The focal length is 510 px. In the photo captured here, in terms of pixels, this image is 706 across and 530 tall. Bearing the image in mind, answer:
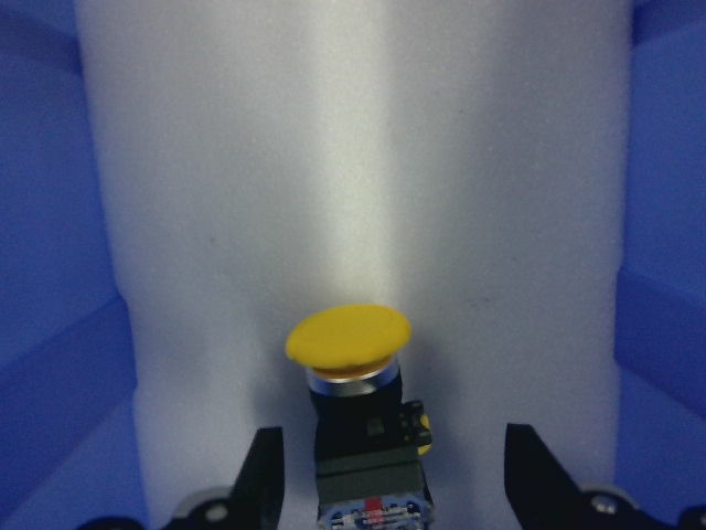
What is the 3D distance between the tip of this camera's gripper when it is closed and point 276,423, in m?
0.053

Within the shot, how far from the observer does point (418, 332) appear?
0.188m

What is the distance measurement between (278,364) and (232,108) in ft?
0.299

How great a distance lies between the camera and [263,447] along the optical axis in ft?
0.454

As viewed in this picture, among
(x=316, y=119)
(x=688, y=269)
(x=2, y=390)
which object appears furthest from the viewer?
(x=316, y=119)

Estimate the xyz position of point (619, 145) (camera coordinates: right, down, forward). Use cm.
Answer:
(9.0, -4.1, 17.4)

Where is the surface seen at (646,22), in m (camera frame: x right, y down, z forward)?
(0.090, -0.075, 0.158)

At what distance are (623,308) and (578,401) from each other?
0.131ft

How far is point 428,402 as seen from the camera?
0.193 m

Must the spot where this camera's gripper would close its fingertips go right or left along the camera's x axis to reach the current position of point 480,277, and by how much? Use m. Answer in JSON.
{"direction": "right", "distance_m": 0.033}

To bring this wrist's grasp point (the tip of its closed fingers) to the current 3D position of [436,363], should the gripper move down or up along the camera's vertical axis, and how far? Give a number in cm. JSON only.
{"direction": "up", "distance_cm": 2.1}

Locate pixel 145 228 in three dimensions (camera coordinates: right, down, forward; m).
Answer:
(-0.072, -0.013, 0.175)

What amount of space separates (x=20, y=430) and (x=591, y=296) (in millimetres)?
179

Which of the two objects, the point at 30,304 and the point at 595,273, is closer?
the point at 30,304

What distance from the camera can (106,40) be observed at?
16.3 centimetres

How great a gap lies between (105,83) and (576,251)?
0.554ft

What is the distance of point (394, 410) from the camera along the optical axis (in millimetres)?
160

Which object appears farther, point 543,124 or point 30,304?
point 543,124

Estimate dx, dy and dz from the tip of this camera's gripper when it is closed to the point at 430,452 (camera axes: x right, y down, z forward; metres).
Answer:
(0.017, 0.015, 0.038)

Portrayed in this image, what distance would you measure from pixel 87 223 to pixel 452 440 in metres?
0.150

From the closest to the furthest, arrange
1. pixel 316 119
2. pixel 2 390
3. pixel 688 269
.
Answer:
1. pixel 2 390
2. pixel 688 269
3. pixel 316 119

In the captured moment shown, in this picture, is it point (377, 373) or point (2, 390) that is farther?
point (377, 373)

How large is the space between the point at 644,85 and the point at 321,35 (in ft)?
0.342

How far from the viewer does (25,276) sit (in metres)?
0.129

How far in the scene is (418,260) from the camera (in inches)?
7.18

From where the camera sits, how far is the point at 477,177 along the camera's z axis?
17.7 cm

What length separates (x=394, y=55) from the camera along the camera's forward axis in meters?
0.169
